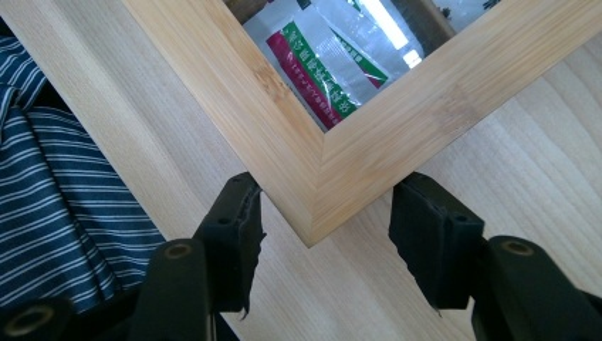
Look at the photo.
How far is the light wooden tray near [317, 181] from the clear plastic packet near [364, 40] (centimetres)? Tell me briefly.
Roughly 5.6 centimetres in a straight line.

